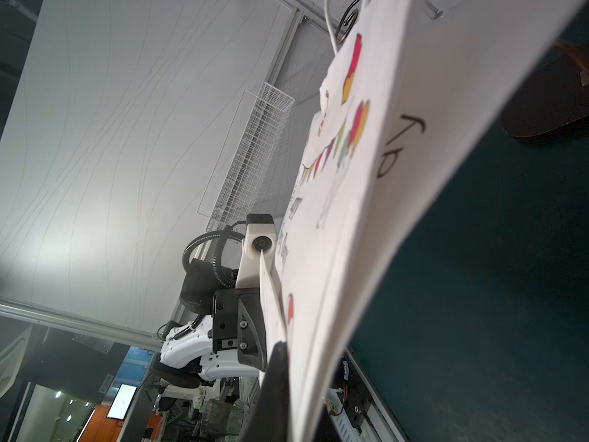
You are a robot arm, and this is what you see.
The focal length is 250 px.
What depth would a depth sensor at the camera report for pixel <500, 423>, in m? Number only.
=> 0.314
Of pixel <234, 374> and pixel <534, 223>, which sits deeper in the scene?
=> pixel <234, 374>
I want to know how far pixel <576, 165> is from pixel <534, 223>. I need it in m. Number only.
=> 0.085
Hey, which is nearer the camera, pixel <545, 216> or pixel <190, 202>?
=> pixel <545, 216>
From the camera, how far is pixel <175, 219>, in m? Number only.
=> 0.709
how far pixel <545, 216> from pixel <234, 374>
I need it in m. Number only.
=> 0.580
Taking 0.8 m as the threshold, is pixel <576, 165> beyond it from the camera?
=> No.
